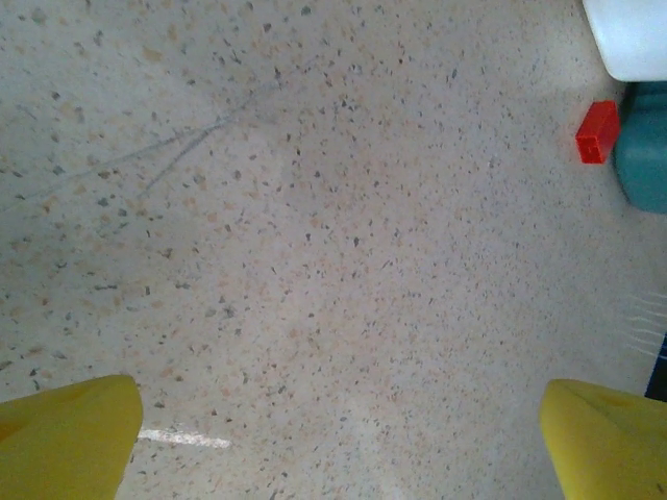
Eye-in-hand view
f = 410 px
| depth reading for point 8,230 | 109 mm. |
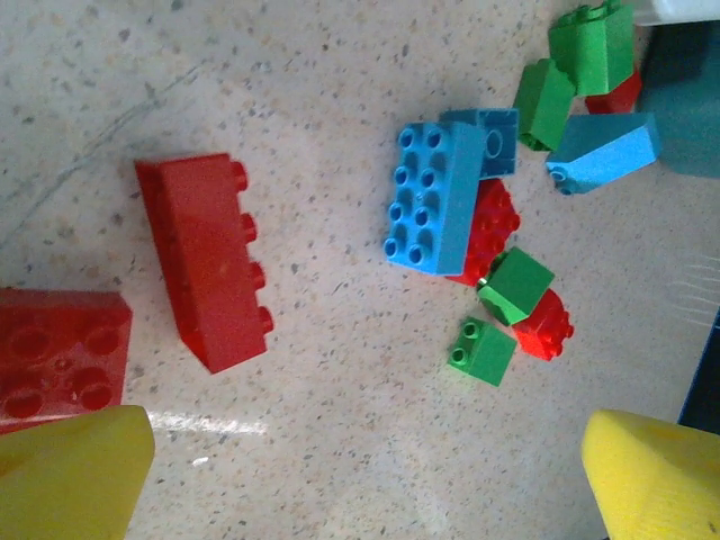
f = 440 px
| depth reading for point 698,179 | 462 mm. |
